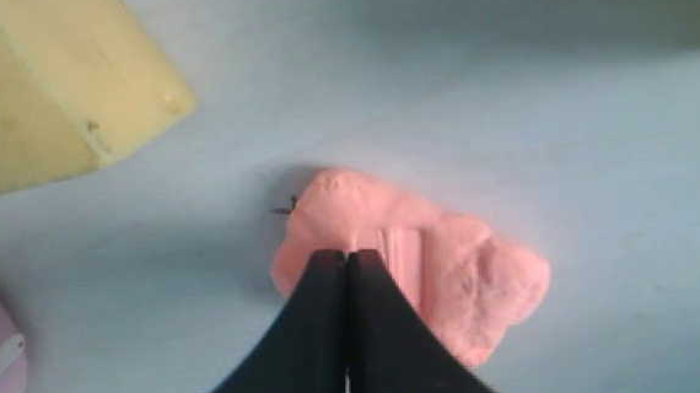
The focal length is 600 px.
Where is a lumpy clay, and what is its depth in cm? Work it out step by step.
Position in the image: (466, 273)
Endpoints: (288, 221), (530, 313)
Size in pixels = √((530 - 288)² + (313 - 221)²) = 259 px
Physical size ≈ 5.7 cm
Depth = focal length · physical size / size in pixels = 600 · 5.7 / 259 = 13.2 cm
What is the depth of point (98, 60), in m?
0.119
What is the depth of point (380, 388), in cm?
7.2
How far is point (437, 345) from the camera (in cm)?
8.4
